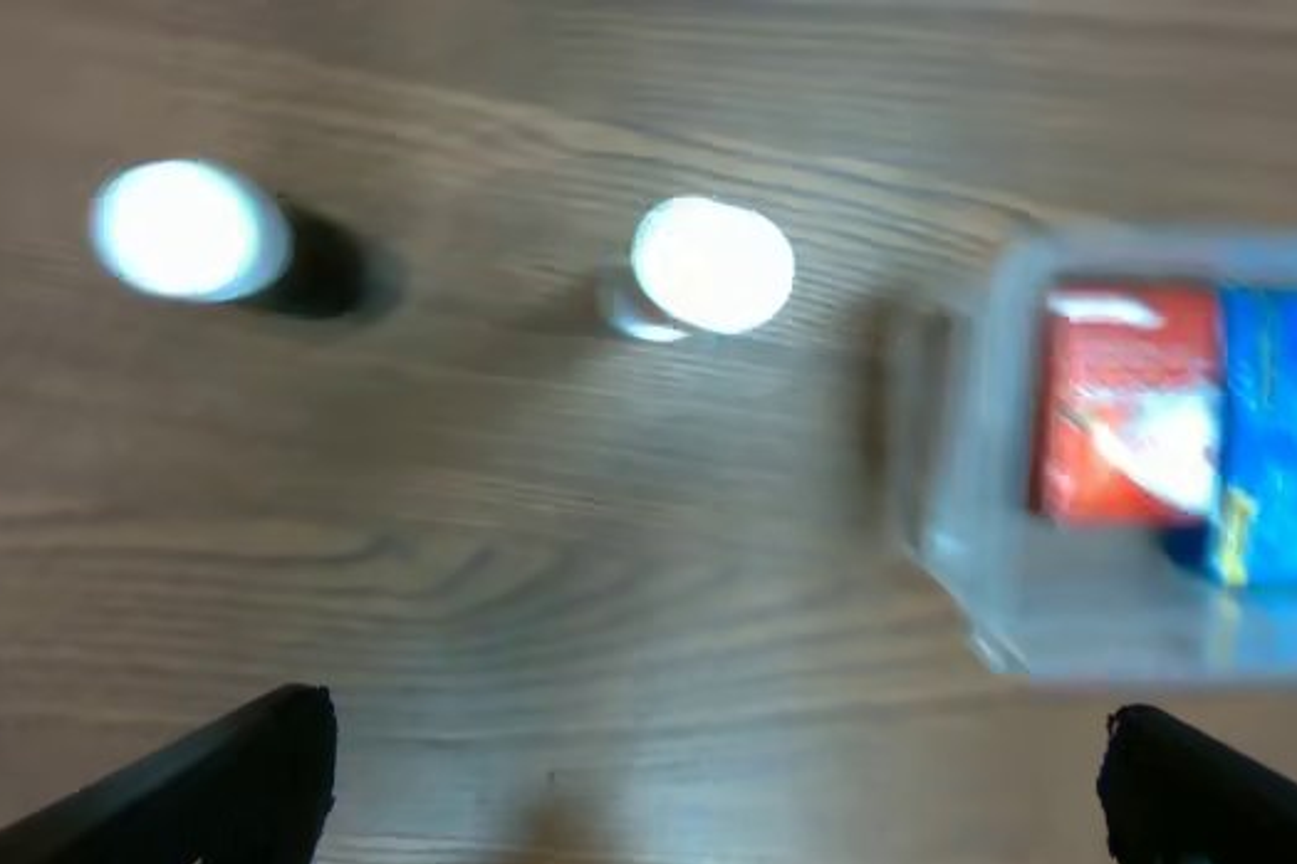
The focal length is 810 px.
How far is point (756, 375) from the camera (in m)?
0.311
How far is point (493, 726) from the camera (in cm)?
31.3
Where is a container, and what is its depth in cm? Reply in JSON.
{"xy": [1085, 605], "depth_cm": 35.0}
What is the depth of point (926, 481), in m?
0.330
